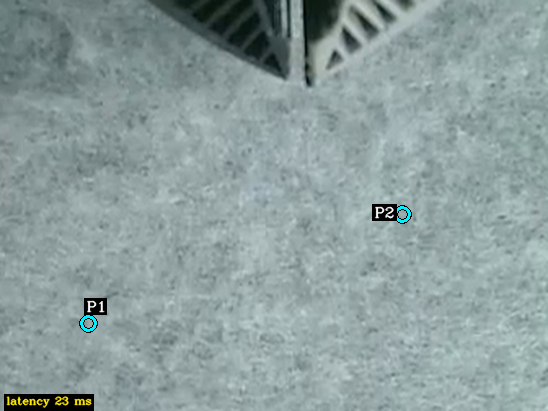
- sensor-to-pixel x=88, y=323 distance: 0.23 meters.
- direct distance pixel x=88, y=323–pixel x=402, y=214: 0.10 meters.
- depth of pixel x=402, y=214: 0.22 meters.
